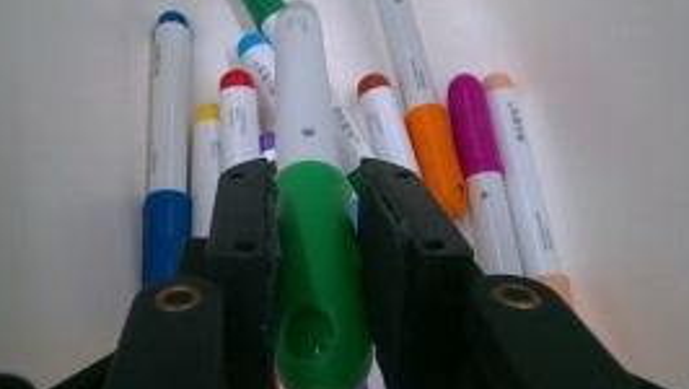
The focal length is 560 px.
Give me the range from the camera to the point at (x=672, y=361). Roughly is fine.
approximately 8 in

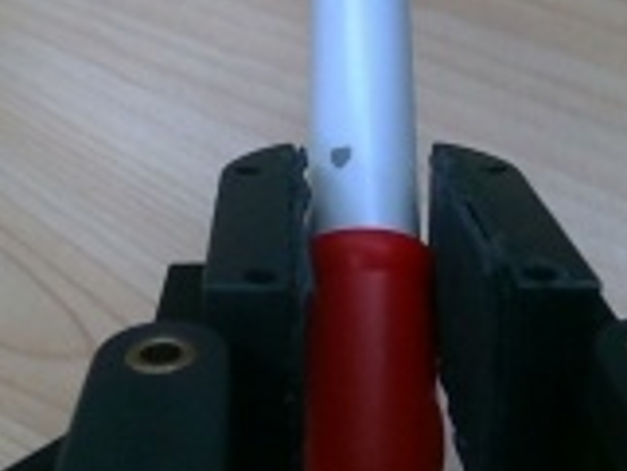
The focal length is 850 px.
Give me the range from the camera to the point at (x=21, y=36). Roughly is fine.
approximately 8 in

